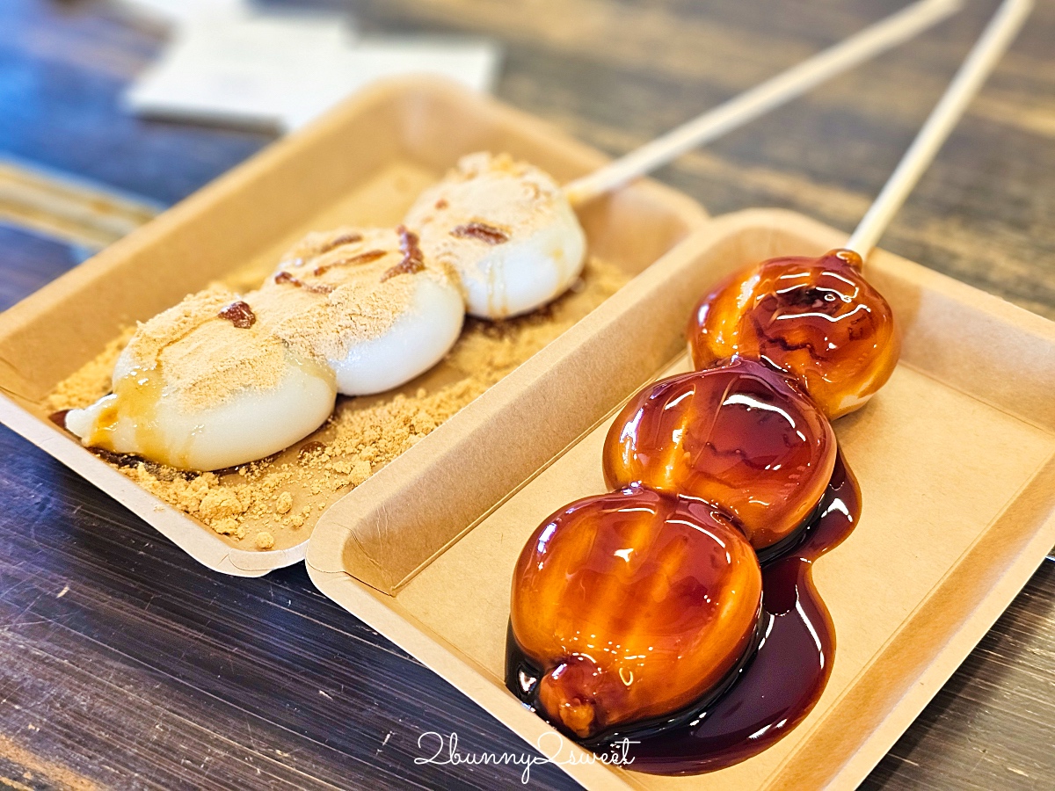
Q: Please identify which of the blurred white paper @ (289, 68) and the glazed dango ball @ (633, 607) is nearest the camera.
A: The glazed dango ball
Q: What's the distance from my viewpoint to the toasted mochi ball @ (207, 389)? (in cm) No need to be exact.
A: Around 26 cm
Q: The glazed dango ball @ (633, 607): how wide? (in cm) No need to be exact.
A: Around 4 cm
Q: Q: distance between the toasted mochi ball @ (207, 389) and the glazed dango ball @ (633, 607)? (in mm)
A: Around 92 mm
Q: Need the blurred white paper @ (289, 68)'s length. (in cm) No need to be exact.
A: Around 11 cm
